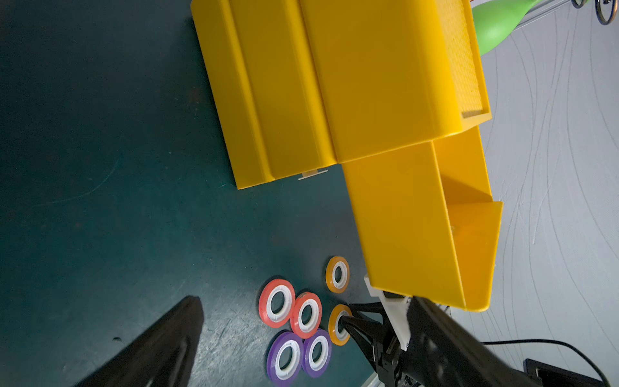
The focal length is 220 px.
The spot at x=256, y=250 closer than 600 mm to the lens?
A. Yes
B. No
A
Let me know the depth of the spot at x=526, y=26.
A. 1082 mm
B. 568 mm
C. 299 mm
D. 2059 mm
B
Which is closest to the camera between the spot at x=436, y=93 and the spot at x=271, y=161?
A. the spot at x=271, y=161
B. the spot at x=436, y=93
B
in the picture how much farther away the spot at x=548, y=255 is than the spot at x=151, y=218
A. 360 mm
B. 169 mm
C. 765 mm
A
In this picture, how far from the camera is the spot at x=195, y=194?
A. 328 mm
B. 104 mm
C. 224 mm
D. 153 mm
C
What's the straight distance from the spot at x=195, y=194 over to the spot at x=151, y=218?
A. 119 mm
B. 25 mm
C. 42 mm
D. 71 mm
C
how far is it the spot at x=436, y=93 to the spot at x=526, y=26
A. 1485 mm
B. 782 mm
B
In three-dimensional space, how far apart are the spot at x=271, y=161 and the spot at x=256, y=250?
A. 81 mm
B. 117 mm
B
